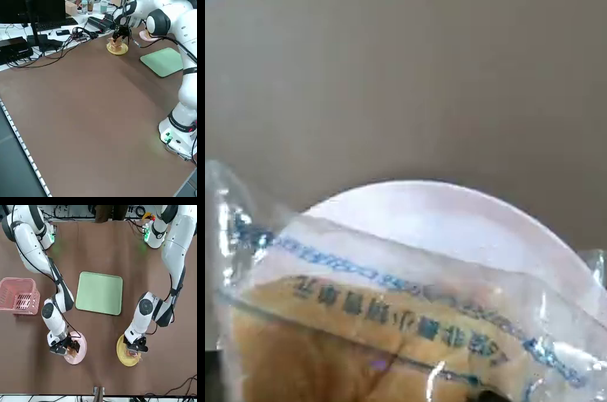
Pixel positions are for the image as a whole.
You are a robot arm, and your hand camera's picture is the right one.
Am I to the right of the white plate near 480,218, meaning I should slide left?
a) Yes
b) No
b)
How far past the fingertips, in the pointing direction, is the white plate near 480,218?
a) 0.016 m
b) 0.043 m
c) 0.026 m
b)
